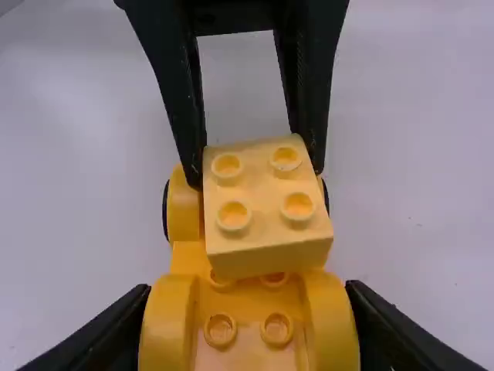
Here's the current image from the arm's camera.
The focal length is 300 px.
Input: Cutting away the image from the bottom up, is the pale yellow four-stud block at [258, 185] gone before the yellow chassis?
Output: no
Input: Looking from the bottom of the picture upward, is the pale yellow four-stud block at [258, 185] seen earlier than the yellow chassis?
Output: no
